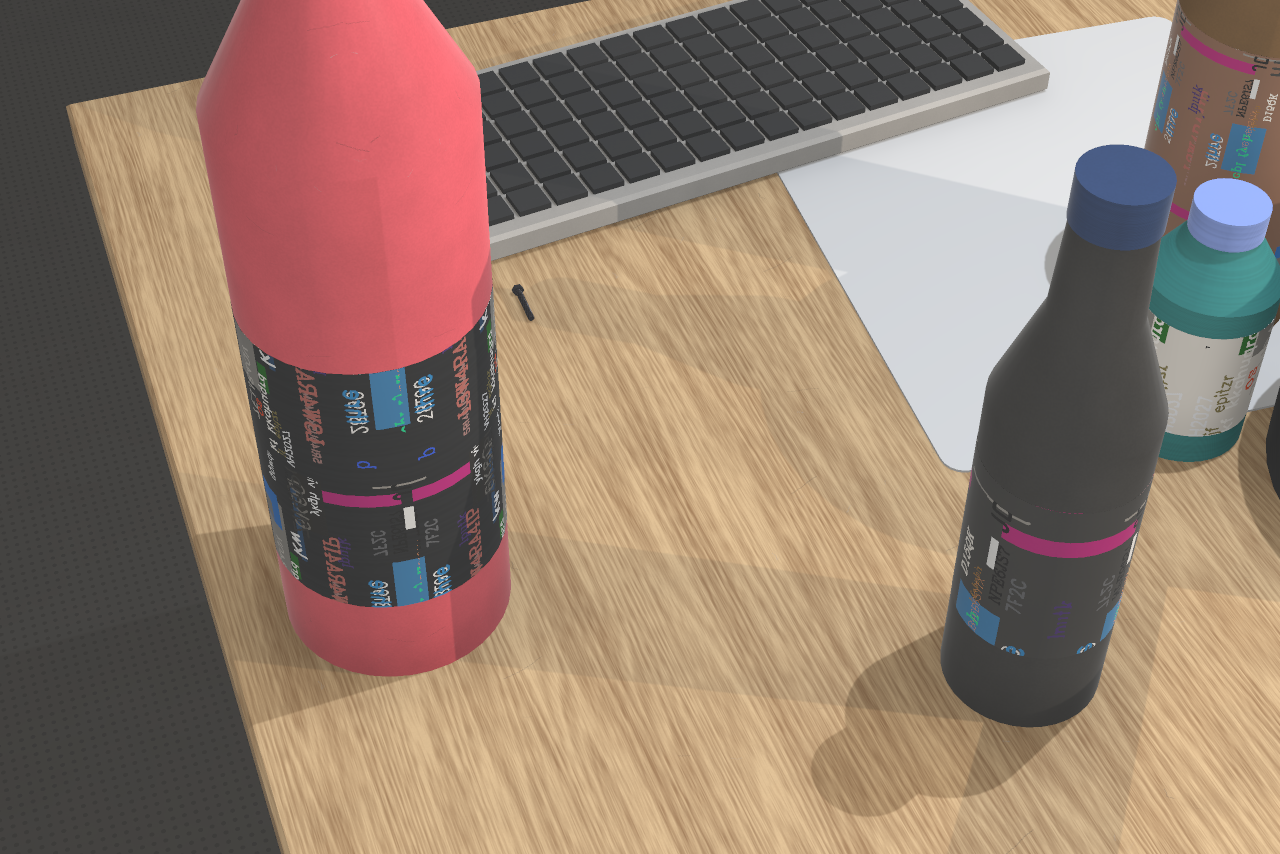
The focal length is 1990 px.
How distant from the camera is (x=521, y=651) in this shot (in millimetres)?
760

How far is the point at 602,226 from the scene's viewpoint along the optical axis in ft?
3.09

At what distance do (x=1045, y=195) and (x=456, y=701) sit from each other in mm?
404

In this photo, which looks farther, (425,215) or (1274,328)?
(1274,328)

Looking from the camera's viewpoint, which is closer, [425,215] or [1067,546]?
[425,215]

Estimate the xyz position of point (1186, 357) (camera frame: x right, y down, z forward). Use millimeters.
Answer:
(218, -28, 794)

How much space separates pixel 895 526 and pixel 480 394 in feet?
0.68

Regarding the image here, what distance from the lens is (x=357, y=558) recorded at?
2.311 feet

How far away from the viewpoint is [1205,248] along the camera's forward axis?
774 mm

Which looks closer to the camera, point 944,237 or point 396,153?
point 396,153

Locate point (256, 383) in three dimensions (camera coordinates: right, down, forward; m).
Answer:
(-0.129, -0.015, 0.668)

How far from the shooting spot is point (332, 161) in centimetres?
58.7

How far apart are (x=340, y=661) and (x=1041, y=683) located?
0.26 meters

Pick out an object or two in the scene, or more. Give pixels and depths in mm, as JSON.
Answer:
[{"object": "bolt", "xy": [523, 301], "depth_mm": 900}]

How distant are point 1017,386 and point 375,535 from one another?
226 millimetres

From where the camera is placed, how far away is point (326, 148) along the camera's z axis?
0.58 m

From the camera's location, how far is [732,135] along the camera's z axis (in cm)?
96.7

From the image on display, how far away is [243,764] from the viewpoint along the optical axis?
1.58 m
